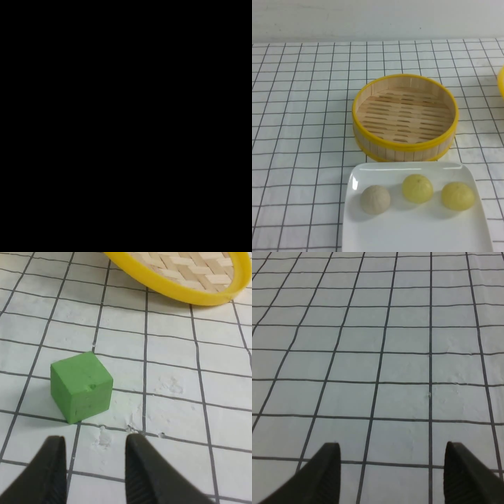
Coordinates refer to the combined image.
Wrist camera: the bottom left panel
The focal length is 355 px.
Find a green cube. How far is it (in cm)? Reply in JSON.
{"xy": [81, 386], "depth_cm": 24.6}
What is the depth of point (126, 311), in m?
0.371
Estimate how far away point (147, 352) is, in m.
0.326
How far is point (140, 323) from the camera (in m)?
0.356
